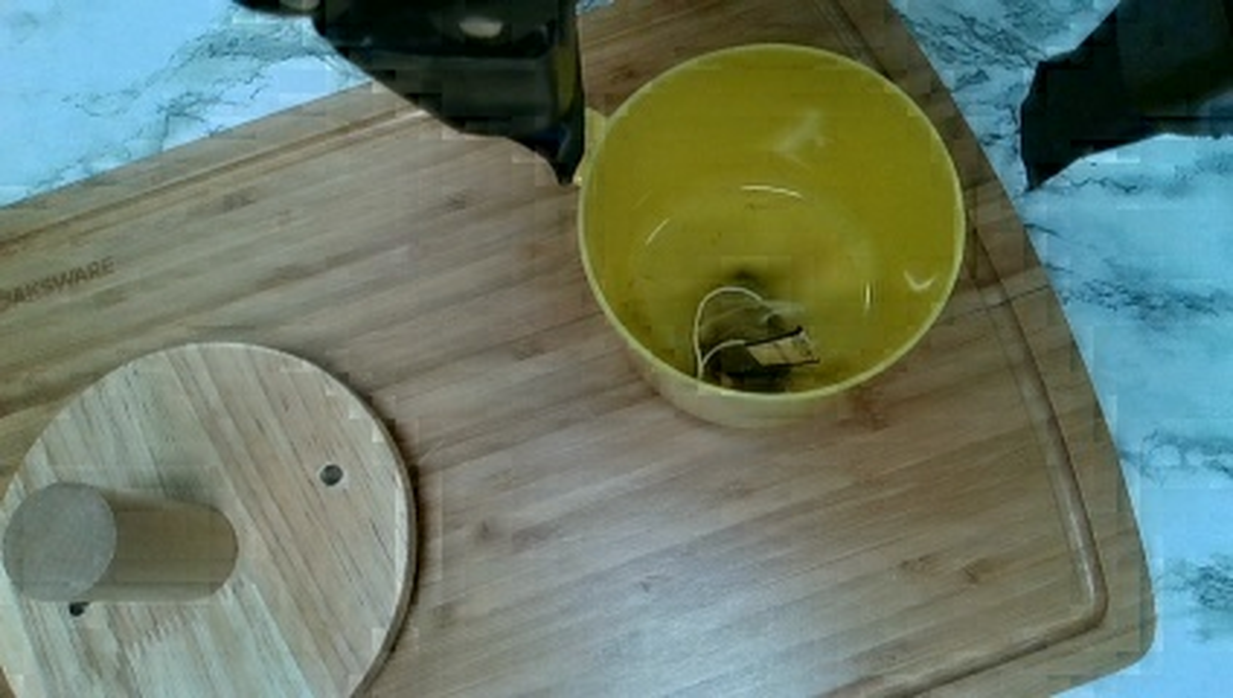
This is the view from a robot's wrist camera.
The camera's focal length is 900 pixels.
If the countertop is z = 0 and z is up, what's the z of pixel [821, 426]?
1.9 centimetres
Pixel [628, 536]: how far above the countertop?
1.8 centimetres
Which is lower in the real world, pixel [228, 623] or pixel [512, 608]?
pixel [512, 608]
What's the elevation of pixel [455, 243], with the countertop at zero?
1.9 centimetres
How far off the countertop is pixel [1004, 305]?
1.8 centimetres
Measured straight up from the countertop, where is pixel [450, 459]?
1.9 centimetres
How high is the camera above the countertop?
33.3 centimetres
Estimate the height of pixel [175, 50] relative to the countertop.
0.0 centimetres
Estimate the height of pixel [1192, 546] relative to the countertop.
0.0 centimetres
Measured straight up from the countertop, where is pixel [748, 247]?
3.0 centimetres
